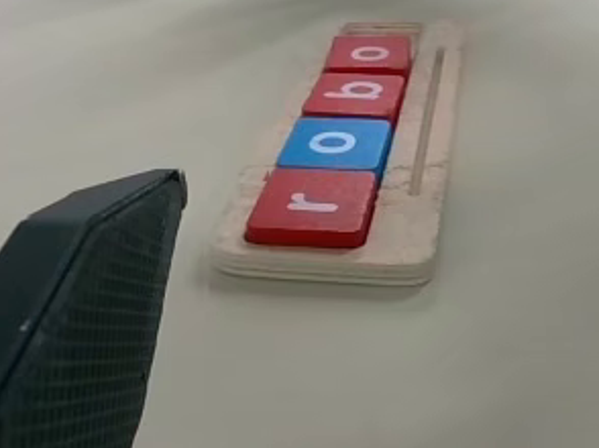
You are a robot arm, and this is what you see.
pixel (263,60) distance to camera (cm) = 31.7
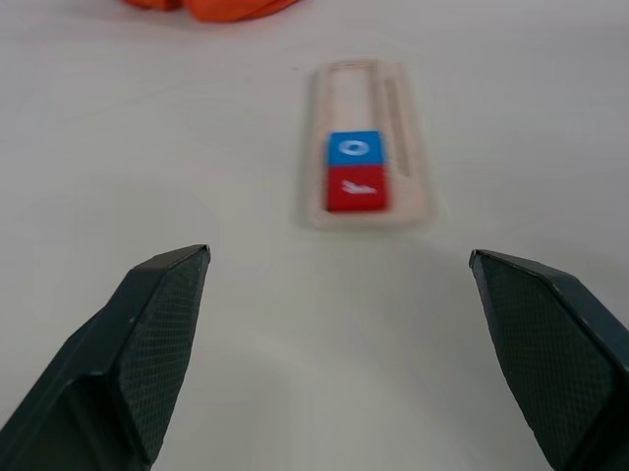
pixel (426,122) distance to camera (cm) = 25.1
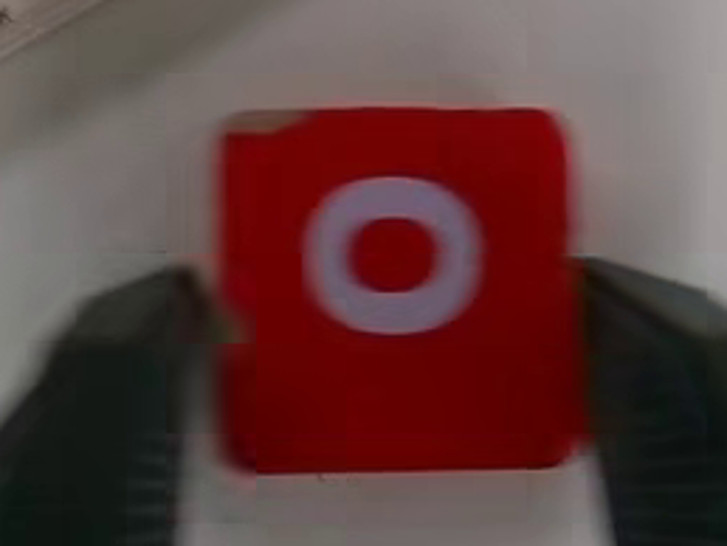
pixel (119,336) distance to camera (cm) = 8.4
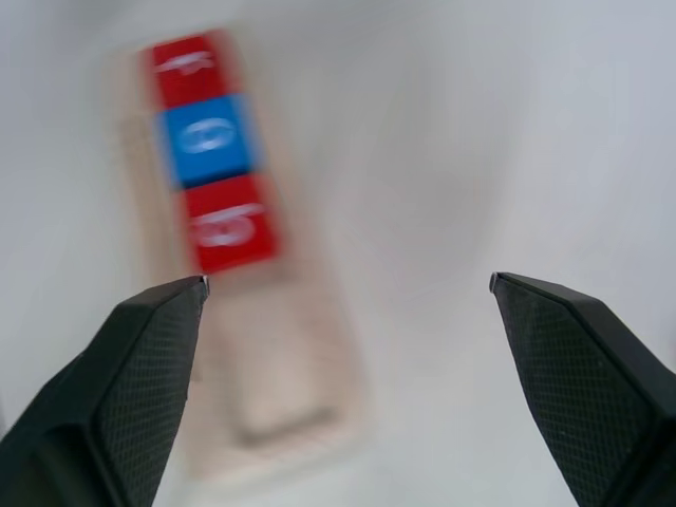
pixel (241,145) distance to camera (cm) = 14.8
